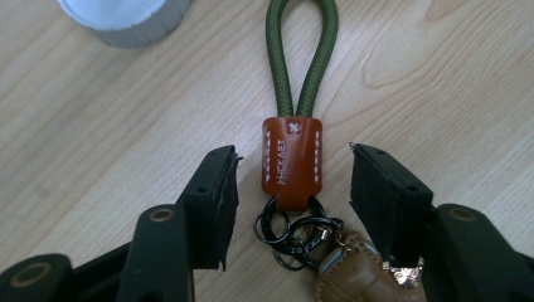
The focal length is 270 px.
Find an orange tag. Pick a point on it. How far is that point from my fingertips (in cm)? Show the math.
Where the fingertips would meet: pixel (290, 169), depth ~ 11.4 cm
Orange tag: pixel (291, 181), depth ~ 11.4 cm
Ahead = object depth - fingertip depth = 11.4 - 11.4 = 0.0 cm
Right of the fingertips ~ 0.1 cm
Down from the fingertips ~ 0.5 cm
Total distance = sqrt(ahead**2 + right**2 + down**2) = sqrt(0.0**2 + 0.1**2 + 0.5**2) = 0.5 cm
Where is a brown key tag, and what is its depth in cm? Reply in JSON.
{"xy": [354, 279], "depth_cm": 10.7}
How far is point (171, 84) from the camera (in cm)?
12.9
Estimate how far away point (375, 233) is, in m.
0.081
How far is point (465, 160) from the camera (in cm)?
12.0
